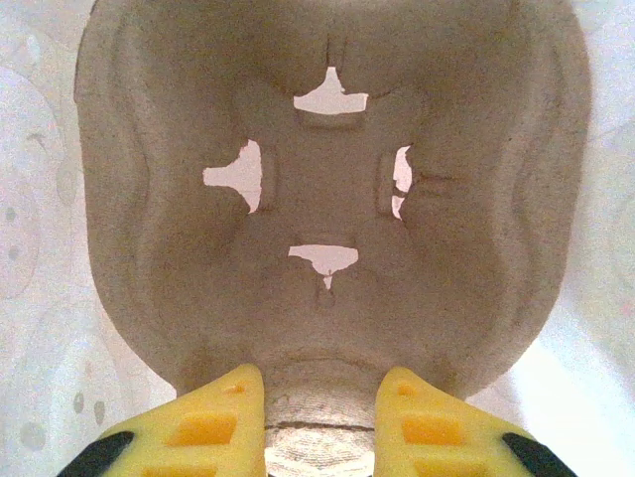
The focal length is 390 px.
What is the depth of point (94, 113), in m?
0.078
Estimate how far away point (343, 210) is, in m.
0.132
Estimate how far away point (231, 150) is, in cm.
11.3
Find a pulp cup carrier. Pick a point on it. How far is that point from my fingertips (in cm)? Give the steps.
Where the fingertips would meet: at (319, 392), depth: about 9.3 cm
Pulp cup carrier: at (327, 149), depth: about 12.8 cm
Ahead = object depth - fingertip depth = 12.8 - 9.3 = 3.5 cm
Right of the fingertips: about 0.3 cm
Down from the fingertips: about -6.6 cm
Distance = sqrt(ahead^2 + right^2 + down^2) = sqrt(3.5^2 + 0.3^2 + (-6.6)^2) = 7.5 cm
